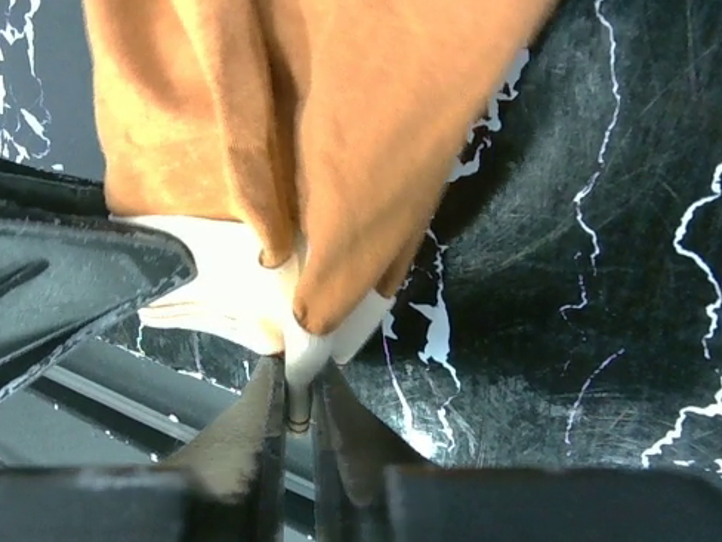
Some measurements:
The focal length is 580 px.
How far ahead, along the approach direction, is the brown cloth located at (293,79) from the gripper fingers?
About 0.023 m along the axis.

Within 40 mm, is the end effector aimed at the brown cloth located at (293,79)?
No.

